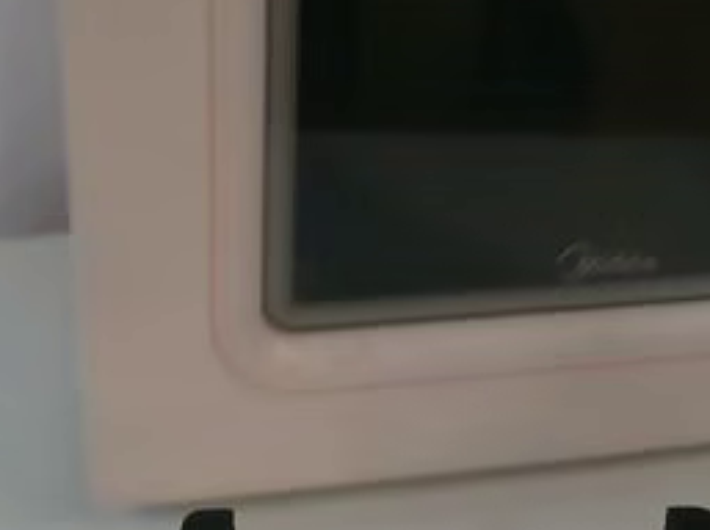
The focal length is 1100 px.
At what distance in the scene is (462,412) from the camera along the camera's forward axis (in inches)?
14.35

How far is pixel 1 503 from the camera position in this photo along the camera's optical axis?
14.70 inches

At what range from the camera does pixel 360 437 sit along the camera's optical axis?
0.360 meters

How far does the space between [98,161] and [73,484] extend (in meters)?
0.136

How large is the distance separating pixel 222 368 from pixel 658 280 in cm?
14.6

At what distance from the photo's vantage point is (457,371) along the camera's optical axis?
1.171 feet

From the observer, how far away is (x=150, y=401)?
337 mm

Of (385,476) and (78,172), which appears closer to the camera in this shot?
(78,172)

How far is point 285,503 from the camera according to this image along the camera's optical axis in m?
0.375

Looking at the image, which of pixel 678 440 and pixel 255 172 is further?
pixel 678 440

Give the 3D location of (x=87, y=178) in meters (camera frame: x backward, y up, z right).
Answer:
(-0.301, 0.024, -0.073)

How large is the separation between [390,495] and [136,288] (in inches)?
4.76

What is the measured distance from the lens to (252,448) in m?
0.353

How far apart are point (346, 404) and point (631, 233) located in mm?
107

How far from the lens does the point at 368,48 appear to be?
30.2 cm

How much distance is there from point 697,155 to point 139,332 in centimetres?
18.2

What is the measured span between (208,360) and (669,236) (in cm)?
15.4

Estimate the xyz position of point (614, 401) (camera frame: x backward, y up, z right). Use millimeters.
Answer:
(-377, -46, 89)

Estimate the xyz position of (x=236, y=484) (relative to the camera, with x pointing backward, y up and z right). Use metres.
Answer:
(-0.358, -0.069, -0.038)

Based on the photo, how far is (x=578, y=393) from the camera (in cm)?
37.3
